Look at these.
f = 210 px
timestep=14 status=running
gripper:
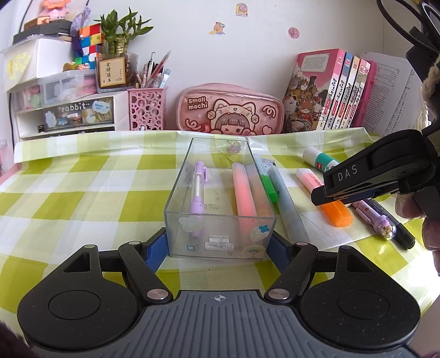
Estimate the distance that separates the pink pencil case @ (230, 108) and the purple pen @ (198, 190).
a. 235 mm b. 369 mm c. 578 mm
a
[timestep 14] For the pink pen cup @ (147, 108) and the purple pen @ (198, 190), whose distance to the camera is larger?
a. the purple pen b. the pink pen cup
b
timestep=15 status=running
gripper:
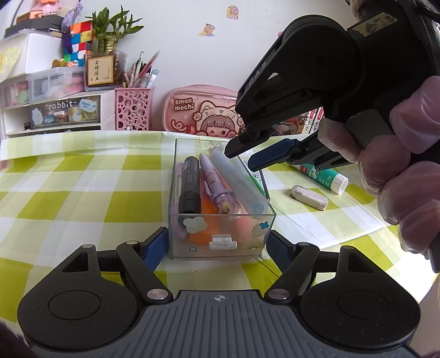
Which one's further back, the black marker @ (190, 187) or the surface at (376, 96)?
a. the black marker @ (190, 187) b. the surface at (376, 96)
a
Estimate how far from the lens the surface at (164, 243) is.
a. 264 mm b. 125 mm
b
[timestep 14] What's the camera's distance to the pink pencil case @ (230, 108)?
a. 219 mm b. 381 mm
b
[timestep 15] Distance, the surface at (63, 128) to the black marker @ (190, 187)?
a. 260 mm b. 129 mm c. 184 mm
a
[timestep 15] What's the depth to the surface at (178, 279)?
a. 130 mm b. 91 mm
a
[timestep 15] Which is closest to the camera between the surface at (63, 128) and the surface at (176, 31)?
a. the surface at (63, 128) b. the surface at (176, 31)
a
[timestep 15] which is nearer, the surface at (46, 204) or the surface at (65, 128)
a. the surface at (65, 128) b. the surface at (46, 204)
b
